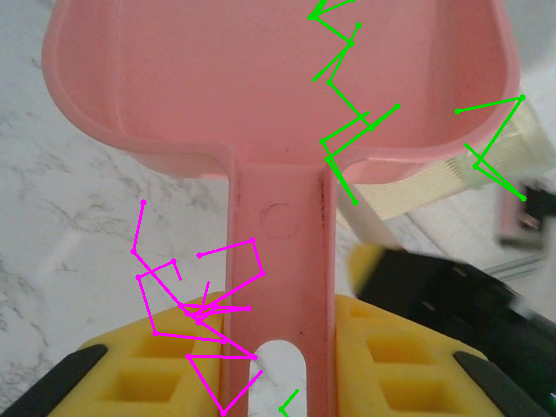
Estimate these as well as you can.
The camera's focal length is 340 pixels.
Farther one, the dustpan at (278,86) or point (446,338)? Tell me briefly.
Probably the dustpan at (278,86).
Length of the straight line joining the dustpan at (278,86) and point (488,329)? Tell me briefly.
Close to 15.0 cm.
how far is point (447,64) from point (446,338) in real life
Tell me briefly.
The distance is about 10.0 cm.
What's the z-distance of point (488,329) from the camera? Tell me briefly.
Maybe 16.3 cm.
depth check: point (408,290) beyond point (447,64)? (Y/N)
Y.
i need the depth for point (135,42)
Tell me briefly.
Somewhere near 12.5 cm.
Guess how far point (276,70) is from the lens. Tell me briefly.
12.6 cm or so.
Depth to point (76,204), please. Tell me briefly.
28.9 cm or so.
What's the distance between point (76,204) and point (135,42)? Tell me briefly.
21.2 cm or so.
